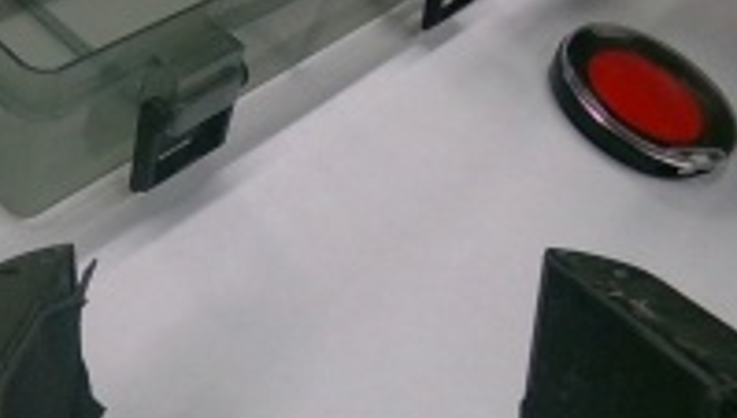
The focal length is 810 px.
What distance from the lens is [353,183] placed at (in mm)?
208

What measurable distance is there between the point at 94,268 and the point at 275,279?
0.041 metres

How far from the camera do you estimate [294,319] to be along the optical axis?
0.566 ft

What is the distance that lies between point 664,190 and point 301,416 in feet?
0.487

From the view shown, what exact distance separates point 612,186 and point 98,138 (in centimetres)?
15.5

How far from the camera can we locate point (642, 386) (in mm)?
71

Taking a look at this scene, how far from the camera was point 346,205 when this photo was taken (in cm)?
20.1

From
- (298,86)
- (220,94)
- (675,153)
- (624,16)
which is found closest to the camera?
(220,94)

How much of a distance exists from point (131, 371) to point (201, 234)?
0.039m

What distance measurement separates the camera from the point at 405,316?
0.186 m

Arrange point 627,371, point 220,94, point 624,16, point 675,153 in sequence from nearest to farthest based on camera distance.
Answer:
1. point 627,371
2. point 220,94
3. point 675,153
4. point 624,16

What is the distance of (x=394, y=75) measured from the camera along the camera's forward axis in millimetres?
243

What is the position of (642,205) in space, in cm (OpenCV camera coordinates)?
(7.7, 0.0, 25.0)

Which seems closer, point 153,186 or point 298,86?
point 153,186

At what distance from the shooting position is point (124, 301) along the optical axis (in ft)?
0.517

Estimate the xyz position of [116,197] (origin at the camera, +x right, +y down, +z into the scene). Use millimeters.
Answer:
(-56, -3, 173)

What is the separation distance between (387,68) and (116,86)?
0.112m

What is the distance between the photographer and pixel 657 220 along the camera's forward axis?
0.248 m

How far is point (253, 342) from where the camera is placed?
0.164 meters

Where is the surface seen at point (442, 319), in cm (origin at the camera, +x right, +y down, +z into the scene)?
(1.6, 2.6, 19.0)

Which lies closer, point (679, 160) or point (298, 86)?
point (298, 86)

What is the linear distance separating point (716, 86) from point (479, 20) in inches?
3.16

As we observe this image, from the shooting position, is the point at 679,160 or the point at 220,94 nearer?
the point at 220,94
